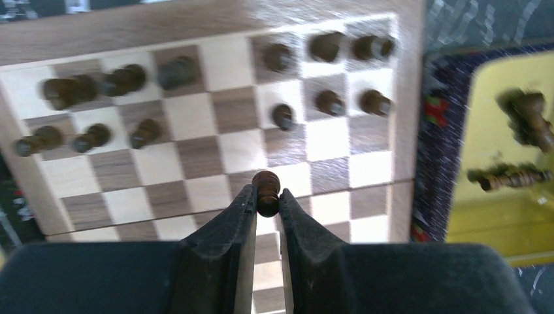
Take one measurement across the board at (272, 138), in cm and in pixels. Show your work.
Physical span ≈ 26.1 cm
Opposite edges: (32, 163), (402, 126)
Apparent span = sqrt((402 - 32)^2 + (163 - 126)^2) = 372 px
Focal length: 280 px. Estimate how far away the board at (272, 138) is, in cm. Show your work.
Depth = focal length * physical span / apparent span = 280 * 26.1 / 372 = 19.6 cm
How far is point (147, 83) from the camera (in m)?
0.180
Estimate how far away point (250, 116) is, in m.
0.193
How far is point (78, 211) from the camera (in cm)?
20.9
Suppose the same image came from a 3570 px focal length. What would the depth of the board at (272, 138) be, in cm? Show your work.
Depth = focal length * physical span / apparent span = 3570 * 26.1 / 372 = 250.5 cm
